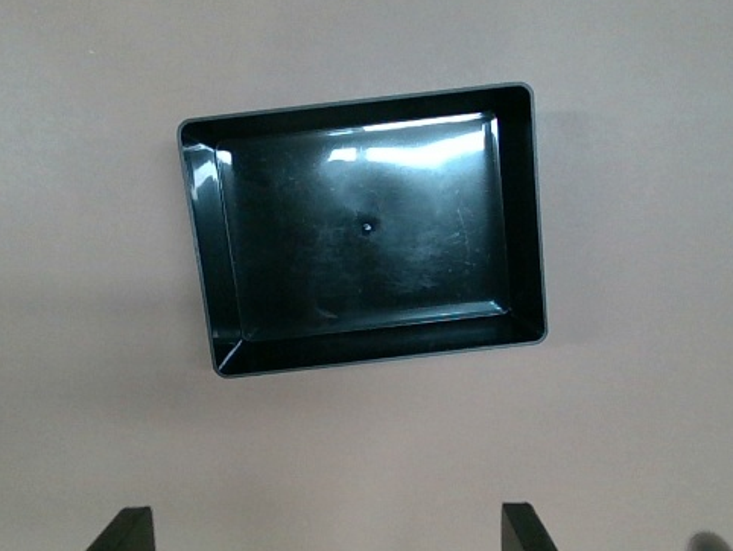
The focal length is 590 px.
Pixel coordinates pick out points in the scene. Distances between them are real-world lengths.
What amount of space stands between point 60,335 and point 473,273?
0.468 metres

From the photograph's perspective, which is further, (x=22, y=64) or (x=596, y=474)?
(x=596, y=474)

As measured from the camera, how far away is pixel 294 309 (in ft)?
2.148

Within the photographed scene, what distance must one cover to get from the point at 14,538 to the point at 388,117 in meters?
0.655

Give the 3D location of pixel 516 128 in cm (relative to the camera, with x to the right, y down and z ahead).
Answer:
(14.8, -14.4, 58.5)

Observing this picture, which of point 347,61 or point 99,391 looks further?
point 99,391

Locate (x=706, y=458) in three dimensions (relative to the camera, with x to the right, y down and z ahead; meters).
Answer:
(0.400, 0.215, 0.677)

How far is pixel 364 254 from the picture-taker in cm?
64.8

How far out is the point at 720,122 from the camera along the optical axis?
0.629 metres

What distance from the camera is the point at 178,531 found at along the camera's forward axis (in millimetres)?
686

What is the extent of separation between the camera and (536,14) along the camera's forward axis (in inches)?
24.24

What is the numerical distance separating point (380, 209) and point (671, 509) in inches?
19.49

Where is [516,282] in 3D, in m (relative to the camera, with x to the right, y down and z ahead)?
(0.161, 0.008, 0.632)

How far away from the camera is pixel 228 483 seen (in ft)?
2.228

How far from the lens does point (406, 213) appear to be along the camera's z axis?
0.642m

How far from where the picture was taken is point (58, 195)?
0.636 meters

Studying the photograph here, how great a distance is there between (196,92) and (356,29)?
0.179 meters

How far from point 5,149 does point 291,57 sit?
1.055ft

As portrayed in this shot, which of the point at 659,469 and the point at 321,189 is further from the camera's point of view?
the point at 659,469

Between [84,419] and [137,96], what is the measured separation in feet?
1.200

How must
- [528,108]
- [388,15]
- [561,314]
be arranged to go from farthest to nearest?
[561,314], [388,15], [528,108]

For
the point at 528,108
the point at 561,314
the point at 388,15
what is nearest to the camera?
the point at 528,108

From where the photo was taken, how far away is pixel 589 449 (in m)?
0.675
